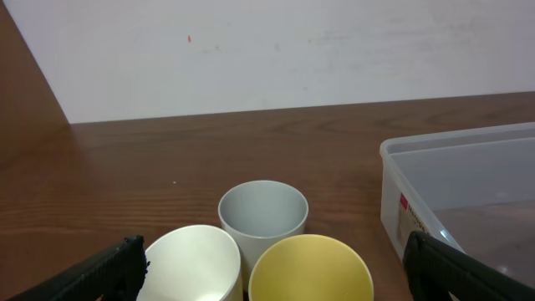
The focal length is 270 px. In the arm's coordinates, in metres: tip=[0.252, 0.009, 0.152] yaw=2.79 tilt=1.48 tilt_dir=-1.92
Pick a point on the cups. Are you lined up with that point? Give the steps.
Cups: pixel (262, 212)
Spot straight below the gripper: below the image
Gap right in the image: about -0.015 m
Gap up in the image: about 0.139 m
Image right, in the arm's axes = (cos(yaw), sin(yaw)) = (cos(2.79), sin(2.79)) = (-0.939, 0.344)
Image up, in the arm's axes = (-sin(yaw), cos(yaw)) = (-0.344, -0.939)
Move = gap right * image right + gap up * image up = -0.015 * (-0.939, 0.344) + 0.139 * (-0.344, -0.939) = (-0.034, -0.136) m
New position = tip + move = (0.252, 0.009) + (-0.034, -0.136) = (0.218, -0.127) m
Distance to move = sqrt((-0.034)^2 + (-0.136)^2) = 0.140 m
Lined up (within 0.02 m)? 0.140 >= 0.02, so no
